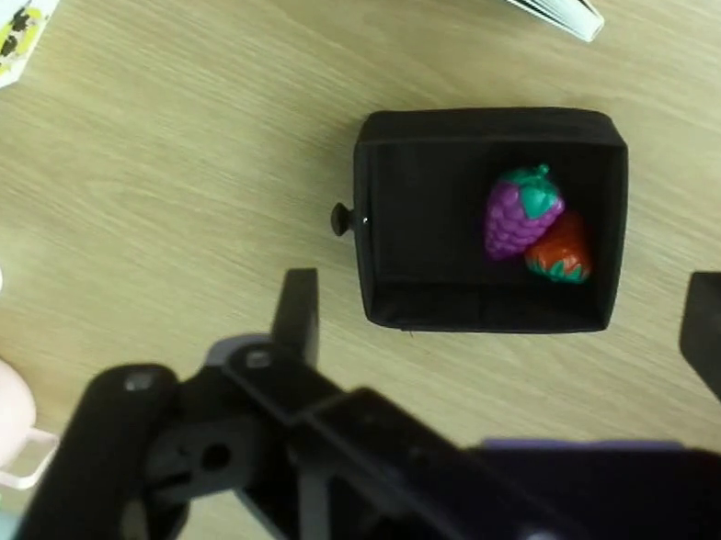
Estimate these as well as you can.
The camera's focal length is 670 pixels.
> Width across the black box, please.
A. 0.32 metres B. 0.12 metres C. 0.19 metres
C. 0.19 metres
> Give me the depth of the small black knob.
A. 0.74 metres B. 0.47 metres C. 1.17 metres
B. 0.47 metres
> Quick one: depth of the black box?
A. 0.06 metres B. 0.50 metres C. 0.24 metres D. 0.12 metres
B. 0.50 metres
